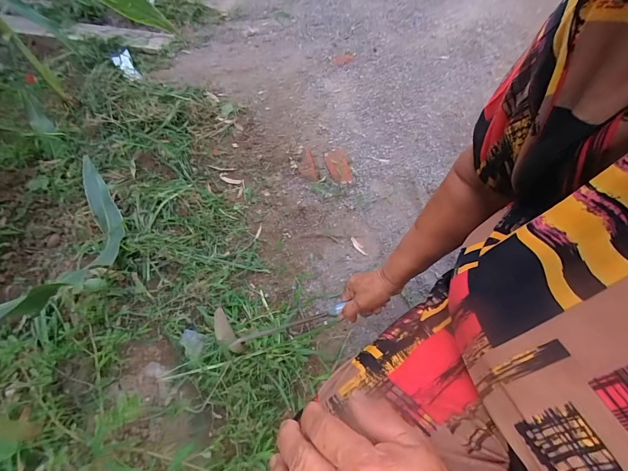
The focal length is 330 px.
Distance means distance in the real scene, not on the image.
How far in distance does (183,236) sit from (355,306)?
446 millimetres

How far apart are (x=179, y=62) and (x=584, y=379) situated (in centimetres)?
148.0

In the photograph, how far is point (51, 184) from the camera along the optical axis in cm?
87.1

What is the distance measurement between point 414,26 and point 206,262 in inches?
42.91

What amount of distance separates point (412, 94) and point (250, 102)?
515 millimetres

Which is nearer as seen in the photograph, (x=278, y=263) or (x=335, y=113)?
(x=278, y=263)

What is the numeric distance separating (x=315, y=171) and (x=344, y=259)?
0.26 meters

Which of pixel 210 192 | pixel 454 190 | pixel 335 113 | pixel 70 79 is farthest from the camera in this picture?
pixel 70 79

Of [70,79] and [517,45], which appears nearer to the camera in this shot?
[517,45]

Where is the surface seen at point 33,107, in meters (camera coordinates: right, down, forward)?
(-0.798, -0.366, 0.937)

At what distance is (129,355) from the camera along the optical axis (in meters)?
0.62

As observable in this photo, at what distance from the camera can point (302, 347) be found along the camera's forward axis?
2.133ft

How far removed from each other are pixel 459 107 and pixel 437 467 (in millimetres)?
938

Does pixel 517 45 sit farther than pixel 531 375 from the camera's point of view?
Yes

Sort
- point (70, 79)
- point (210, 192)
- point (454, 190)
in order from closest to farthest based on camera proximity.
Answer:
point (454, 190)
point (210, 192)
point (70, 79)

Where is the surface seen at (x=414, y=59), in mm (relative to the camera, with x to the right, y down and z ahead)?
(326, -568, 1065)

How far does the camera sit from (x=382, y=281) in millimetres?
507

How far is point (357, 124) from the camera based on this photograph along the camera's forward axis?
3.138 ft

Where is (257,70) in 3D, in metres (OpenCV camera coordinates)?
(-0.203, -0.592, 1.180)

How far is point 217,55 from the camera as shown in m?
1.28

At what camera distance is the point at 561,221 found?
19.2cm

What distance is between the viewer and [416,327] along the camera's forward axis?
0.33 m

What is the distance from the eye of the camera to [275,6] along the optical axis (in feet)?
4.77
